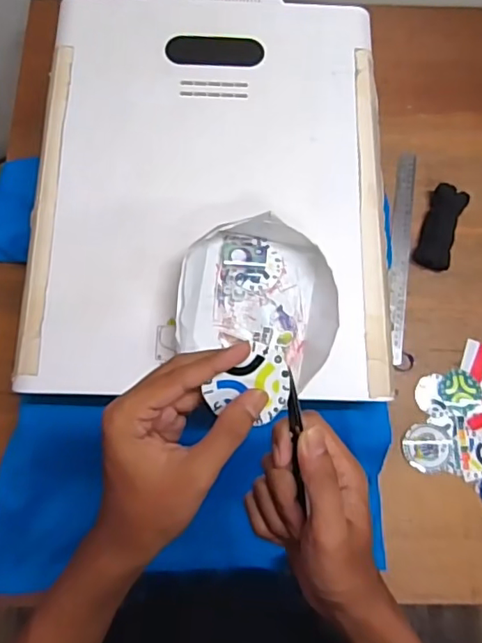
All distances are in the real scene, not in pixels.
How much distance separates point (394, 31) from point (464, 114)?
177 mm

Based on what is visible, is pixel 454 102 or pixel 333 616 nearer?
pixel 333 616

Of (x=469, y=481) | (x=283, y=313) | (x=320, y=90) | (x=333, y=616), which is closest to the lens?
(x=333, y=616)

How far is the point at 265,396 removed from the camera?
358mm

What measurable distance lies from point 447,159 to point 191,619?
2.351 ft

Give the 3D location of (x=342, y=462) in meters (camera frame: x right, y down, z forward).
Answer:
(0.067, 0.092, 0.379)

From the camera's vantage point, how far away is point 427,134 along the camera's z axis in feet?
2.79

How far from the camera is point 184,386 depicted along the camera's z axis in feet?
1.13

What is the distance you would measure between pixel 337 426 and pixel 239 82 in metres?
0.43

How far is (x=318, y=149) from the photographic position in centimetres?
63.8

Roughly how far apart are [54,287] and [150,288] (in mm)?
104

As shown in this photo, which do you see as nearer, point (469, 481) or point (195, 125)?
point (195, 125)

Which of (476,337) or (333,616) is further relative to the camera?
(476,337)

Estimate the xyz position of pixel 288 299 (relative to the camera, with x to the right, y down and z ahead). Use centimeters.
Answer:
(5.1, -2.5, 60.0)

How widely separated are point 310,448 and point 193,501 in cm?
7.9

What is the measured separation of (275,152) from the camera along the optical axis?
63.7cm

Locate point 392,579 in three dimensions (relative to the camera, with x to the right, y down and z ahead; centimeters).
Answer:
(18.0, 30.5, 70.3)

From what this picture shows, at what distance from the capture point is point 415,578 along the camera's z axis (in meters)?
0.71

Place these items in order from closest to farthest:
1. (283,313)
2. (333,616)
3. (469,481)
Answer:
(333,616) → (283,313) → (469,481)

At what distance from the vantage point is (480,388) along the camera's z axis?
767 millimetres

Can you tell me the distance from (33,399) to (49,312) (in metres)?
0.13

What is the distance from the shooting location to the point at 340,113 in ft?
2.12

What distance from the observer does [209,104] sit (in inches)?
25.33
